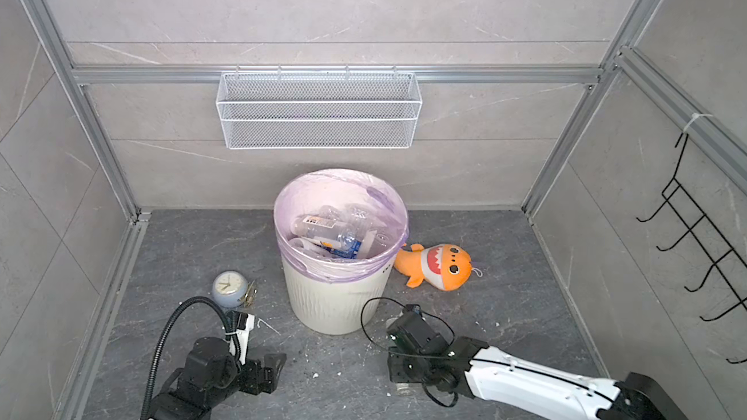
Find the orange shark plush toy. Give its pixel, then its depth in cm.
(443, 267), 99.9 cm
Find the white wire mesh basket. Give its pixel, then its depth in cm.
(277, 116), 95.2 cm
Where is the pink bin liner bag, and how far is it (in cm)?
(333, 226), 84.9 cm
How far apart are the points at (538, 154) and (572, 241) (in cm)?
24.8
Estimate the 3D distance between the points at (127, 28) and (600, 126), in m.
1.082
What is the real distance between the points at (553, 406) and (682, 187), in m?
0.554
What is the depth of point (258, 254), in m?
1.125
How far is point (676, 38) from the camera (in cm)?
77.4
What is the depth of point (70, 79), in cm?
91.7
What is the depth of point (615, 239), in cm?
94.9
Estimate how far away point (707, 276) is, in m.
0.716
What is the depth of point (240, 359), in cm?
73.5
